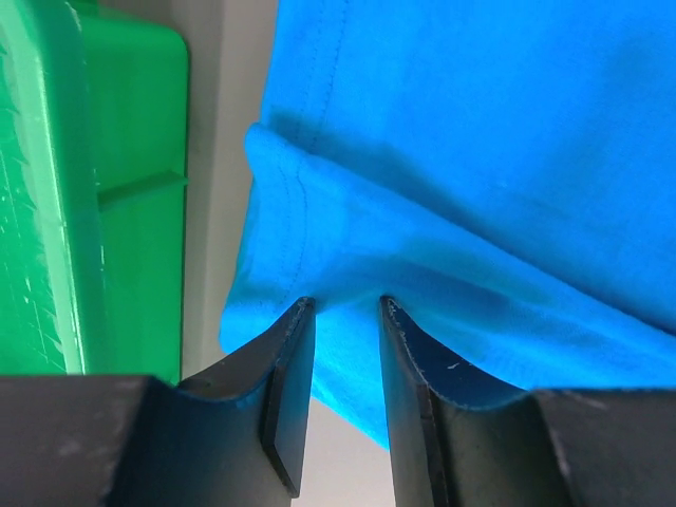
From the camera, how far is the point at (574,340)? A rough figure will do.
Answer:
Its depth is about 12 centimeters.
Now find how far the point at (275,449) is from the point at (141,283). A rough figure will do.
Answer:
It comes to 12 centimeters.
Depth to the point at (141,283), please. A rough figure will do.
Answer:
17 centimeters or so.
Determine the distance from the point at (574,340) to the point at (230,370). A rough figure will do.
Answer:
Best guess: 10 centimeters.
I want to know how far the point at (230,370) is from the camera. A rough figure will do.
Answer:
It's about 8 centimeters away.
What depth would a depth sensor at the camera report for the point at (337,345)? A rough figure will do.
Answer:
16 centimeters from the camera.
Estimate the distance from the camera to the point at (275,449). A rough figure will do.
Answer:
Close to 7 centimeters.
